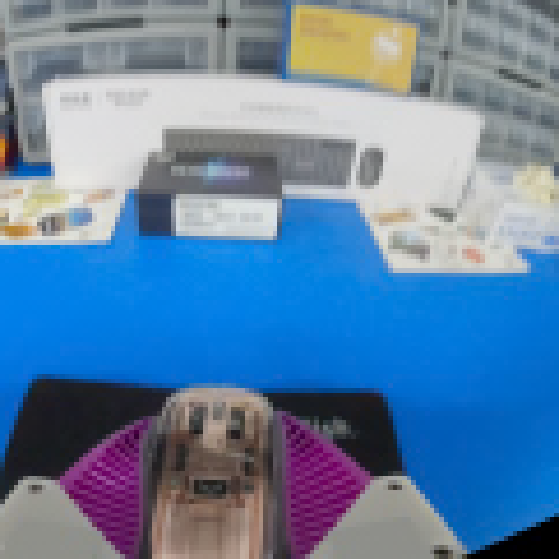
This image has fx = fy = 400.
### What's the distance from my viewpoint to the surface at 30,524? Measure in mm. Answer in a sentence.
The estimated depth of the surface at 30,524 from the camera is 69 millimeters.

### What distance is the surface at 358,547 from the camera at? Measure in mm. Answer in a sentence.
Looking through the camera, the surface at 358,547 is about 75 millimeters away.

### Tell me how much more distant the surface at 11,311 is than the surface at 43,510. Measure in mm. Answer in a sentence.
Seen from the camera, the surface at 11,311 lies further off than the surface at 43,510 by about 223 millimeters.

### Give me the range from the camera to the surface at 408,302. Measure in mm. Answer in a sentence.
The camera sees the surface at 408,302 at a depth of 376 millimeters.

